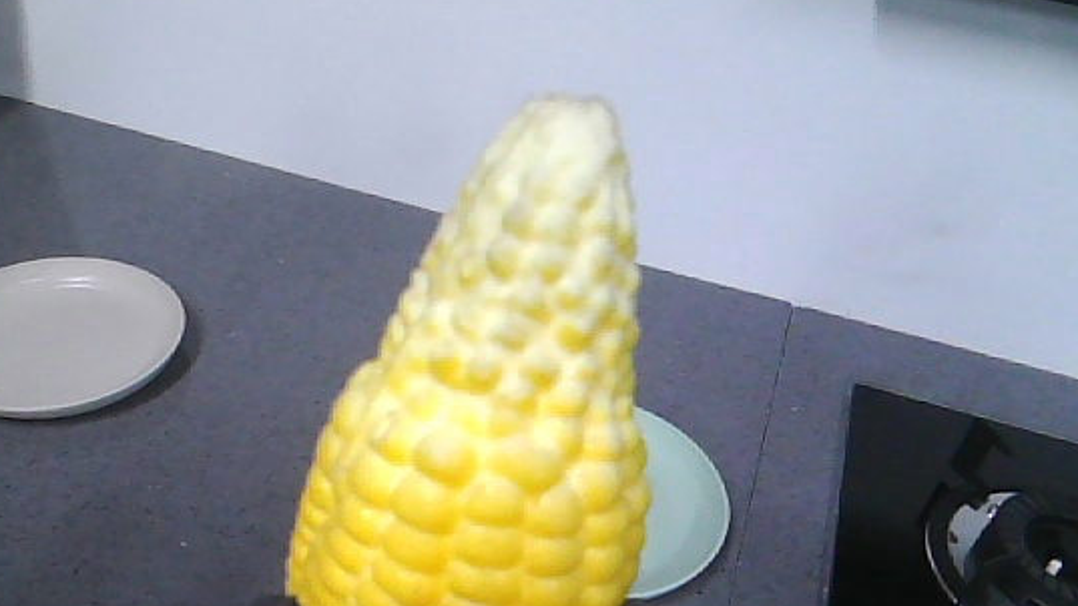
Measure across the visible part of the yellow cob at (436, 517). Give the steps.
True span: about 4.1 cm
Endpoints: (299, 509), (643, 530)
Apparent span = sqrt((643 - 299)^2 + (530 - 509)^2) = 345 px
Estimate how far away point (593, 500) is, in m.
0.101
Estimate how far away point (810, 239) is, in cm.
88.9
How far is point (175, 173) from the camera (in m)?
1.031
